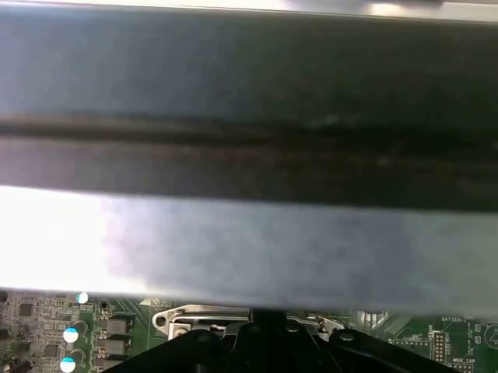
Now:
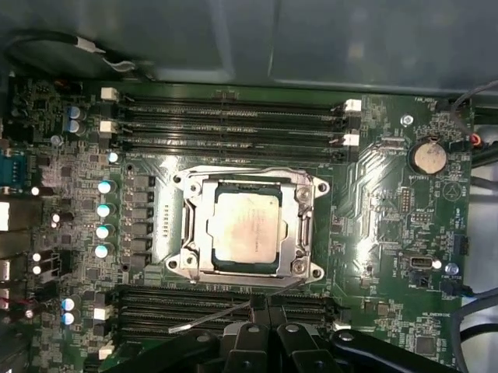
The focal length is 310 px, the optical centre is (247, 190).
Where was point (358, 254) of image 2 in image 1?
out of view
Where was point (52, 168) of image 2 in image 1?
[9, 305]
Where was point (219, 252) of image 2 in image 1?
out of view
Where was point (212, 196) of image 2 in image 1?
hidden
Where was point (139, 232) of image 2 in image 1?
out of view
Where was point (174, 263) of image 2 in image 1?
out of view
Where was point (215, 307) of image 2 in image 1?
out of view
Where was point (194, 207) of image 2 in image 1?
hidden
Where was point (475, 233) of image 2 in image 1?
out of view
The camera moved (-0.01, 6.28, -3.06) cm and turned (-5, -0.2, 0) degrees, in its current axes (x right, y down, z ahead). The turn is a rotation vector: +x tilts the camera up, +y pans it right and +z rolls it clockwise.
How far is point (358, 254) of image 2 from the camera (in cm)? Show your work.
In image 1: out of view, so can't triangulate
Estimated depth ≈ 20.0 cm
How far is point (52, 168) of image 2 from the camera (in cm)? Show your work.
In image 1: (9, 305)
Lens distortion: small
With the camera's turn undone = (9, 305) rotated by (5, 0.2, 0) degrees = (17, 275)
Parallax in y = 275 - 168 = 107 px
Pixels from centre = 275 - 190 = 85 px
Depth = (focal length × move down - pixels from centre × move ahead) / parallax = (310 × 6.28 - 85 × (-3.06)) / 107 = (1946.8 - (-260.1)) / 107 = 2206.9 / 107 = 20.6 cm
